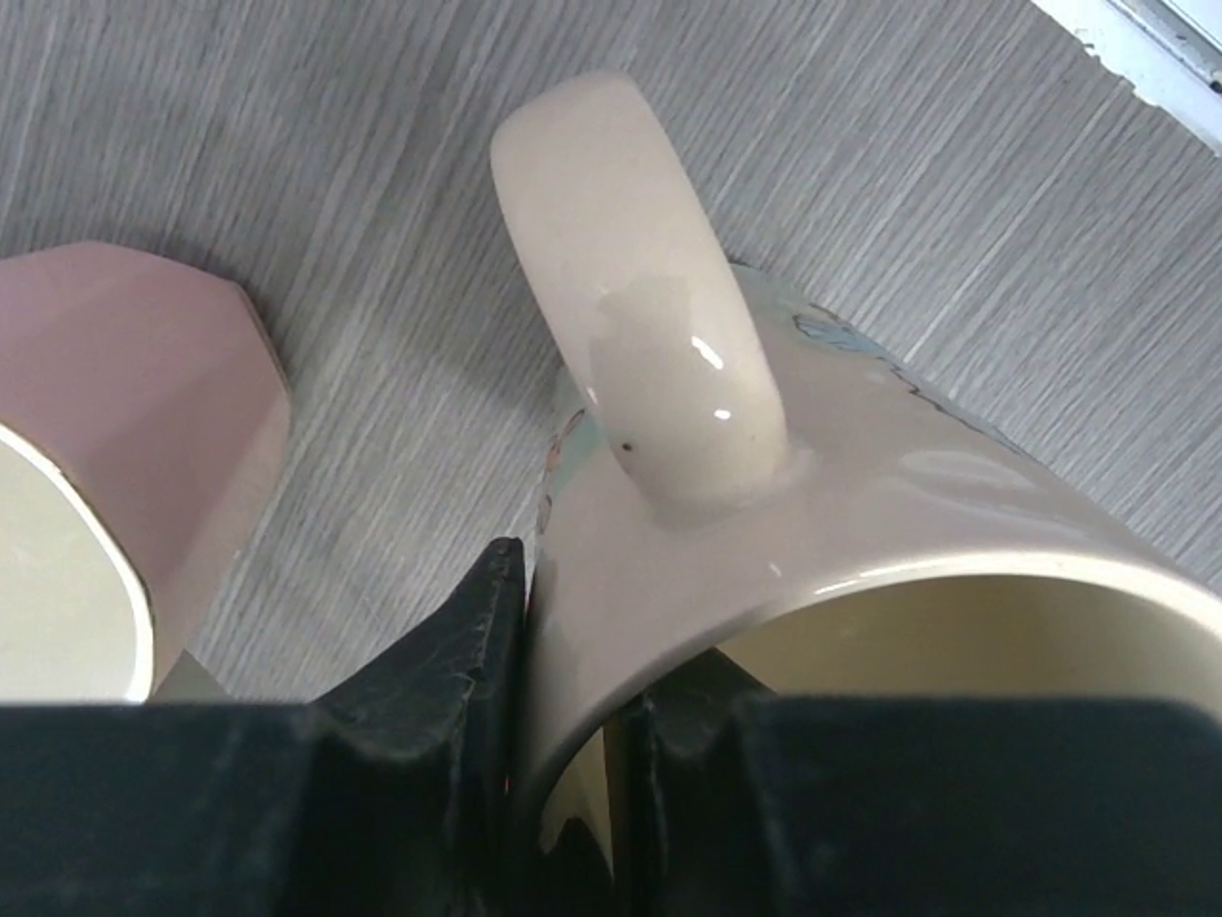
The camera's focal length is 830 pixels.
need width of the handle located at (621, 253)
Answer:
Roughly 19 millimeters.
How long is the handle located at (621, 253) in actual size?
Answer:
My estimate is 48 millimeters.
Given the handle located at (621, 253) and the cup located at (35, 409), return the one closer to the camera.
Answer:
Closer: the handle
